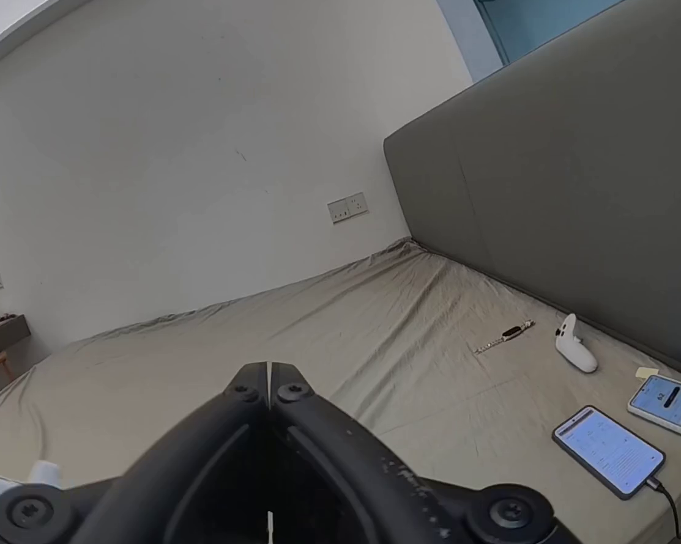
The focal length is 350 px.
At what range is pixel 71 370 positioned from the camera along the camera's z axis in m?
1.141

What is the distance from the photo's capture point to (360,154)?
1549 mm

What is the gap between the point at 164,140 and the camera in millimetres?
1409

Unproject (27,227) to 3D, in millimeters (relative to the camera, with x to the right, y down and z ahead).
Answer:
(-1730, -181, 1385)

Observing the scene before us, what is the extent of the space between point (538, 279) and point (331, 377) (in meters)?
0.498

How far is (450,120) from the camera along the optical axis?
80.5 cm

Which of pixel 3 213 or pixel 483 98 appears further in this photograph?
pixel 3 213

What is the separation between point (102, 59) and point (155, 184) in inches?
30.35

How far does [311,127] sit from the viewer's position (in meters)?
1.492

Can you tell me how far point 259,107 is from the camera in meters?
1.439

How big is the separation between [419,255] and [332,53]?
3.335 ft

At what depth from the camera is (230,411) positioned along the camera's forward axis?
82 mm

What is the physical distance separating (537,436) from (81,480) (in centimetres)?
80.9

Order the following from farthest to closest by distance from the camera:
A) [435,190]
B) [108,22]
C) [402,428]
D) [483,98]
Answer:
[108,22] → [435,190] → [483,98] → [402,428]

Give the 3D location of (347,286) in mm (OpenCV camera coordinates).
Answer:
(29, 57, 1326)

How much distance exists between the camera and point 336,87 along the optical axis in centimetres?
146.2

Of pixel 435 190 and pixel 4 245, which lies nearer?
pixel 435 190

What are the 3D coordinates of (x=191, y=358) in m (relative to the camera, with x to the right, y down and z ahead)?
(-0.474, 0.298, 1.053)

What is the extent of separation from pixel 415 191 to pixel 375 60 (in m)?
0.575

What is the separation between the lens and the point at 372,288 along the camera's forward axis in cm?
123.3

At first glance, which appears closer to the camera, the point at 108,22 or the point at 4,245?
the point at 108,22

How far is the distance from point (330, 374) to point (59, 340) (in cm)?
178.4

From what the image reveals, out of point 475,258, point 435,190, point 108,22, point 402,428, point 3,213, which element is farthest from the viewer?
point 3,213
